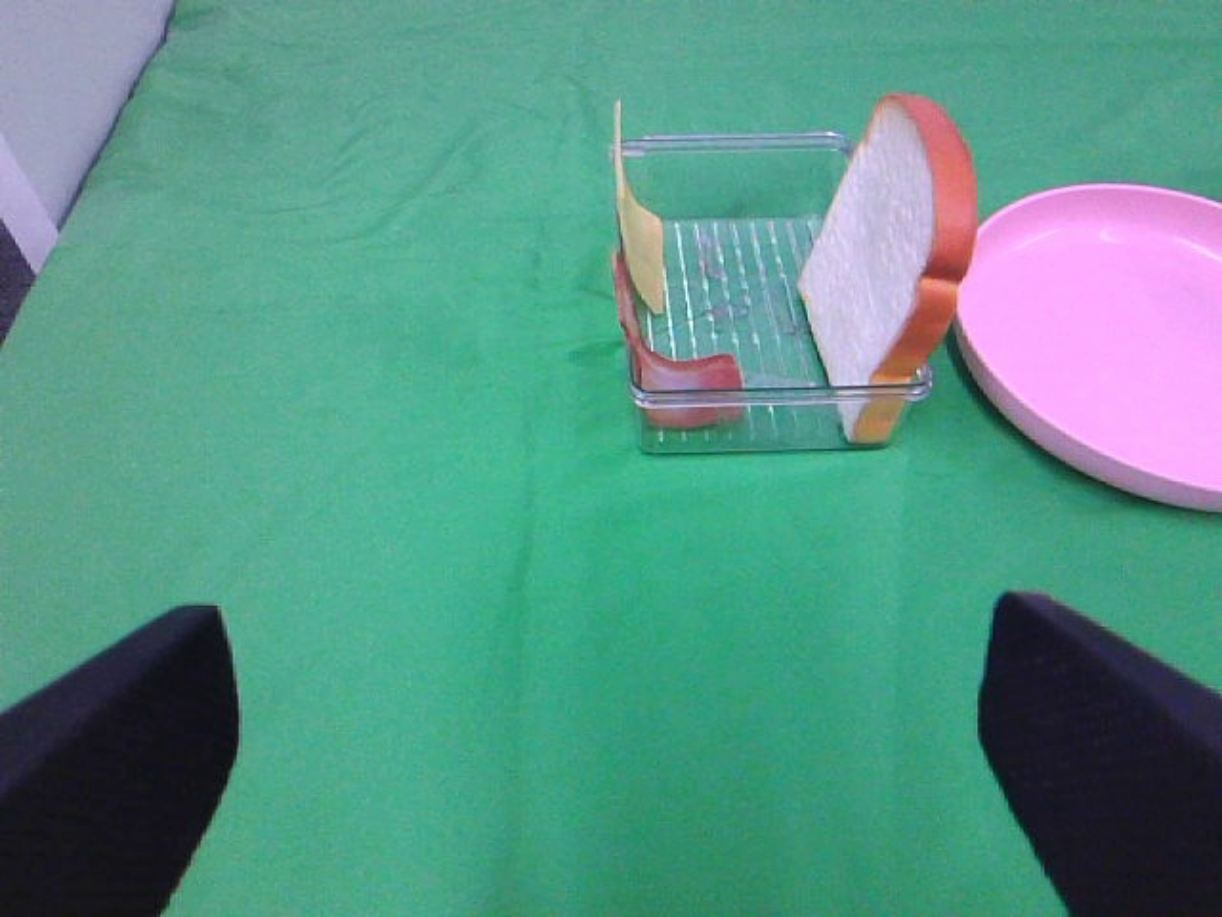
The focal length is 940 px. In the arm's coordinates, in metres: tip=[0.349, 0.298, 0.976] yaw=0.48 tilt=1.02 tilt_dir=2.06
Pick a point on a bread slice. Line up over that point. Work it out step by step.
Bread slice: at (888, 258)
Going straight down, the gripper lands: below the image
Gap right in the image ≈ 0.124 m
Gap up in the image ≈ 0.252 m
Image right, in the arm's axes = (cos(yaw), sin(yaw)) = (cos(0.48), sin(0.48)) = (0.887, 0.462)
Image up, in the arm's axes = (-sin(yaw), cos(yaw)) = (-0.462, 0.887)
Move = gap right · image right + gap up · image up = 0.124 · (0.887, 0.462) + 0.252 · (-0.462, 0.887) = (-0.006, 0.281) m
Goal = tip + move = (0.349, 0.298) + (-0.006, 0.281) = (0.343, 0.579) m
Distance to move = √((-0.006)² + 0.281²) = 0.281 m
Lined up to begin with (within 0.02 m)? 0.281 ≥ 0.02, so no
